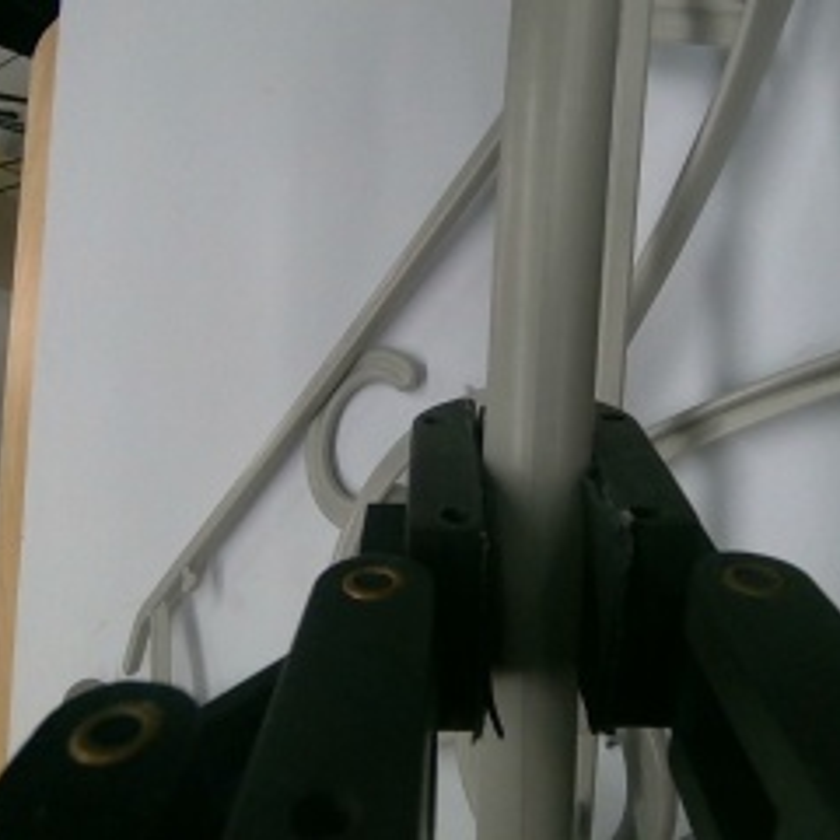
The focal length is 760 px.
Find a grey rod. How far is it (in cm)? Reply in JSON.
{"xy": [544, 432], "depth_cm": 8.9}
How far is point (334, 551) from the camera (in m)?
0.269
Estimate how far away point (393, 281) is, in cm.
26.5
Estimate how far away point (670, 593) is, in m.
0.077
